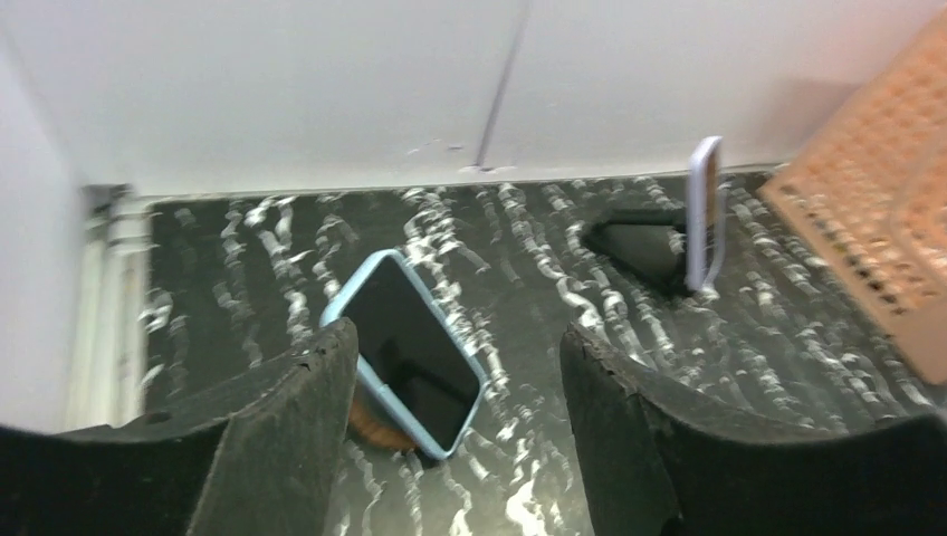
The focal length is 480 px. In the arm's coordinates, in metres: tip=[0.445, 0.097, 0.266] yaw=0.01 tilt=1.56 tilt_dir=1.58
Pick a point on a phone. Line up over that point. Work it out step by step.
Phone: at (422, 376)
Where the gripper would land: (374, 516)
Error right in the image ≈ 0.017 m
Error up in the image ≈ 0.077 m
Image right, in the arm's axes = (cos(yaw), sin(yaw)) = (cos(0.01), sin(0.01)) = (1.000, 0.010)
Image up, in the arm's axes = (-sin(yaw), cos(yaw)) = (-0.010, 1.000)
Move = error right * image right + error up * image up = 0.017 * (1.000, 0.010) + 0.077 * (-0.010, 1.000) = (0.016, 0.077) m
New position = tip + move = (0.445, 0.097) + (0.016, 0.077) = (0.461, 0.174) m
Length of the move = sqrt(0.016^2 + 0.077^2) = 0.079 m
Lined up already (within 0.02 m)? 0.079 >= 0.02, so no
